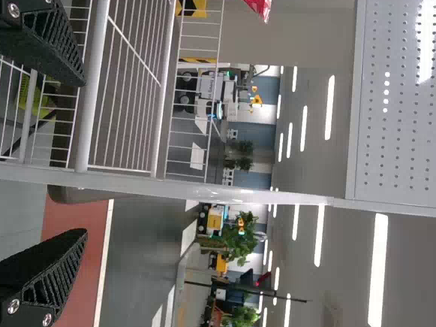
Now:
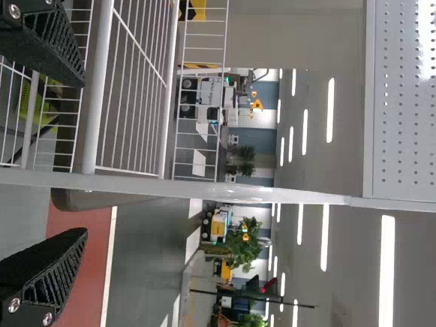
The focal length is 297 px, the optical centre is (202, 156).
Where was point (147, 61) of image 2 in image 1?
[141, 62]
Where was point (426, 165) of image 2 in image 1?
[407, 169]
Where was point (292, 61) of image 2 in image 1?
[291, 58]
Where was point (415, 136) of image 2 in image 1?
[398, 141]
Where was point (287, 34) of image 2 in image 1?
[287, 32]
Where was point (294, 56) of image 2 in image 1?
[293, 53]
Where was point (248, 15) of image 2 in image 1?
[248, 12]
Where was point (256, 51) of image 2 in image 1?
[255, 47]
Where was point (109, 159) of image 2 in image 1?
[101, 158]
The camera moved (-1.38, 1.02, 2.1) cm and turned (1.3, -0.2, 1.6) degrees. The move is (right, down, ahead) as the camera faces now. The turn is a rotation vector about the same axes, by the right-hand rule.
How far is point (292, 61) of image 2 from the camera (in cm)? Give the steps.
In image 1: (291, 58)
Lens distortion: small
Without the rotation = (291, 58) rotated by (-1.3, 0.2, -1.6) degrees = (289, 63)
Disparity in x = 289 - 292 = -3 px, too small to triangulate
Depth by eye ≈ 215.2 cm
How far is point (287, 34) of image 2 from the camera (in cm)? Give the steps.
In image 1: (287, 32)
Lens distortion: small
Without the rotation = (287, 32) rotated by (-1.3, 0.2, -1.6) degrees = (284, 37)
Disparity in x = 284 - 287 = -3 px, too small to triangulate
Depth by eye ≈ 179.4 cm
